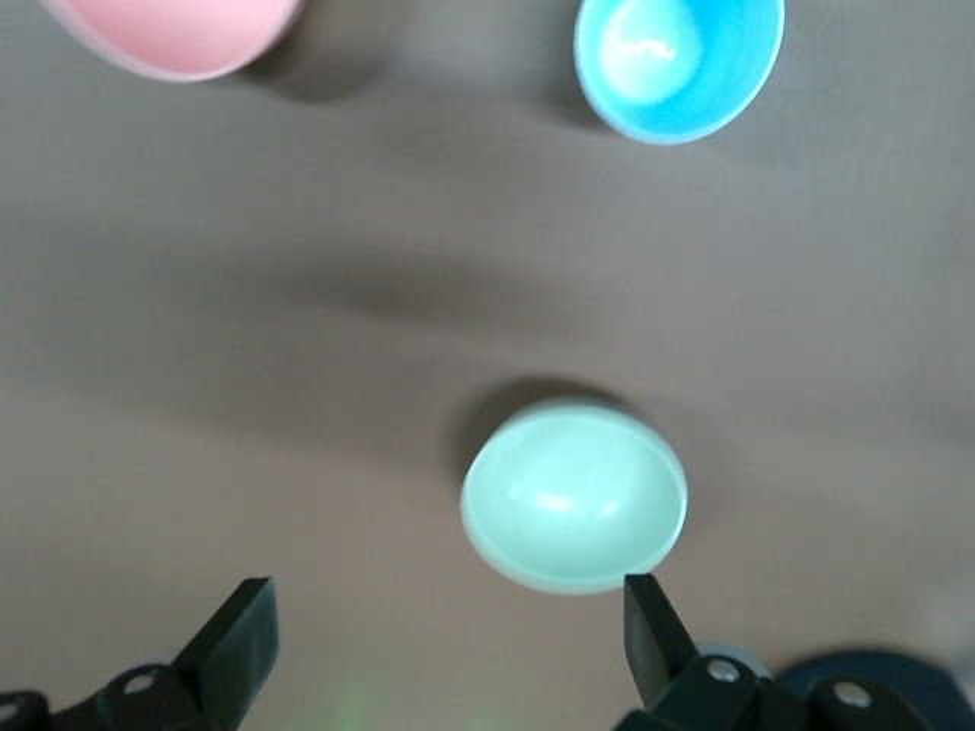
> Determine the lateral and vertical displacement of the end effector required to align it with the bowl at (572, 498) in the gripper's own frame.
6.8 cm right; 5.7 cm down
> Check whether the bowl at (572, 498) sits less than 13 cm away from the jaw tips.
no
